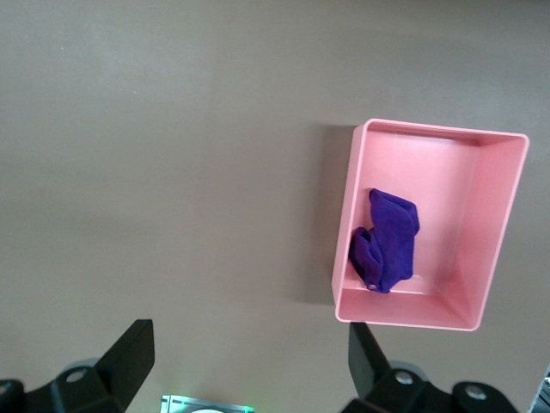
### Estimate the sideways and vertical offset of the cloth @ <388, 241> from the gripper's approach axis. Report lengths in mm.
right 201 / down 42

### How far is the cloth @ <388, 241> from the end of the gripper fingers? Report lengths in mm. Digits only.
439

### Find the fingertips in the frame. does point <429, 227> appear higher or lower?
higher

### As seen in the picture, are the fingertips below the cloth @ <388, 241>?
yes

